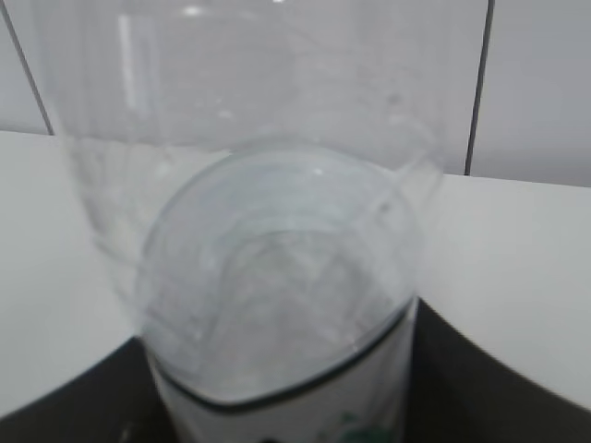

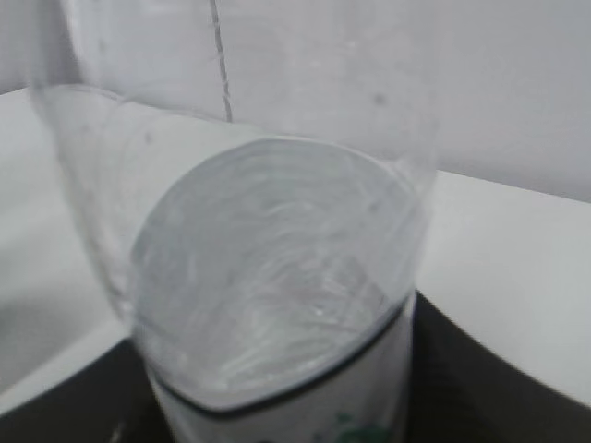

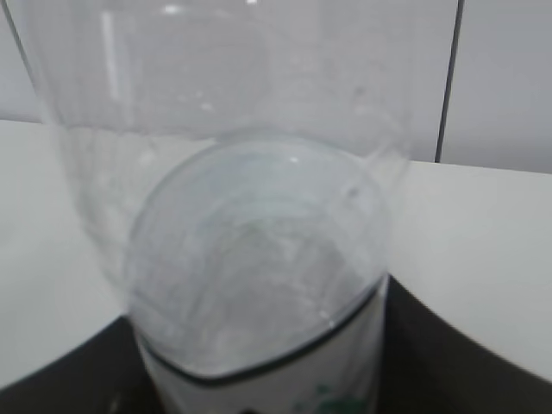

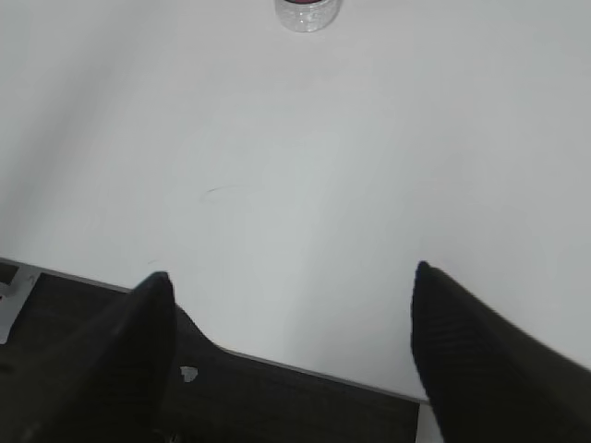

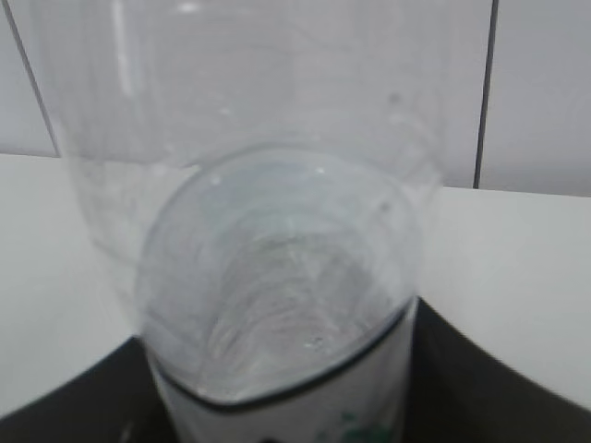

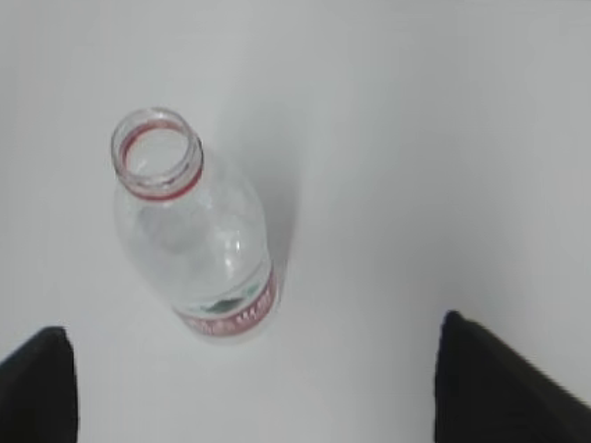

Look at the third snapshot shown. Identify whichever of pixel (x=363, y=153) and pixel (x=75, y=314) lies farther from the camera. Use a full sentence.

Checking pixel (x=363, y=153) against pixel (x=75, y=314), the farther from the camera turns out to be pixel (x=363, y=153).

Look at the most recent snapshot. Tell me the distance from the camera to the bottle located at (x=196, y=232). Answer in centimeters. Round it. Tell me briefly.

The bottle located at (x=196, y=232) sits 29 centimeters from the camera.

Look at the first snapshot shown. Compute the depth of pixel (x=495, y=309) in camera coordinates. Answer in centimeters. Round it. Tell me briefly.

Measured from the camera, pixel (x=495, y=309) is 23 centimeters away.

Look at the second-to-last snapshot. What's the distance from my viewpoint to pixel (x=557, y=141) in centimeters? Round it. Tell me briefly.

From the lens, pixel (x=557, y=141) is about 32 centimeters away.

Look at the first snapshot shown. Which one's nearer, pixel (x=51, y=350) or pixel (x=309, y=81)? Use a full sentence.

Of pixel (x=309, y=81) and pixel (x=51, y=350), the one nearer the lens is pixel (x=51, y=350).

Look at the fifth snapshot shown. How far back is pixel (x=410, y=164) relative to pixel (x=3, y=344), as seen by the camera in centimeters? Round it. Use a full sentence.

Seen from the camera, pixel (x=410, y=164) lies further off than pixel (x=3, y=344) by about 9 centimeters.

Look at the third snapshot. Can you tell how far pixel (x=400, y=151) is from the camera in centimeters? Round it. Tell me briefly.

The z-distance from the camera to pixel (x=400, y=151) is 34 centimeters.

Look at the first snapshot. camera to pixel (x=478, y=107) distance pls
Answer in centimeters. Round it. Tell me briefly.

In camera coordinates, pixel (x=478, y=107) has a depth of 33 centimeters.

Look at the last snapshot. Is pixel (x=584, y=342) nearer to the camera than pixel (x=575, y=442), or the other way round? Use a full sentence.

The nearer to the camera, of pixel (x=575, y=442) and pixel (x=584, y=342), is pixel (x=575, y=442).

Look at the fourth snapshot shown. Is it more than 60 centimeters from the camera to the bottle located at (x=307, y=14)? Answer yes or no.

No

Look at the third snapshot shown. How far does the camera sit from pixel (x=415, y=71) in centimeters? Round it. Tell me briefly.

The distance from the camera to pixel (x=415, y=71) is 32 centimeters.

